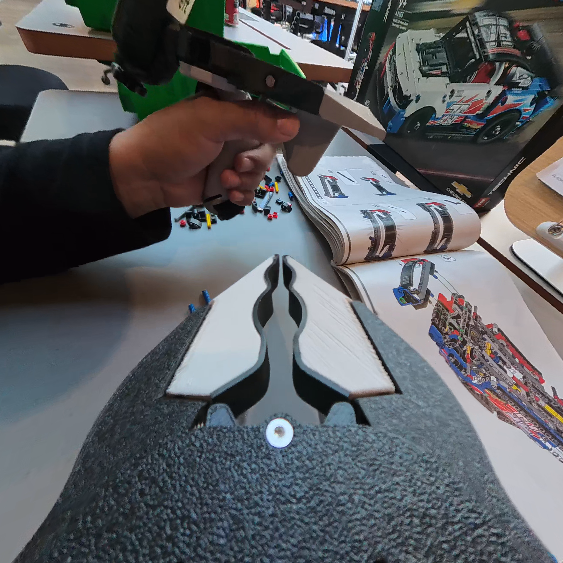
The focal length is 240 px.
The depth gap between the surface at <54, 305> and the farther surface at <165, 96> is 7 inches.
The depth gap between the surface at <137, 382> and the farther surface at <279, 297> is 7 inches.
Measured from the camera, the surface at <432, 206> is 12 inches away.
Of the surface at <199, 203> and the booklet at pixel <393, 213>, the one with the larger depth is the booklet at pixel <393, 213>.
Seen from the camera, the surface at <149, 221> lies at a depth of 8 inches.
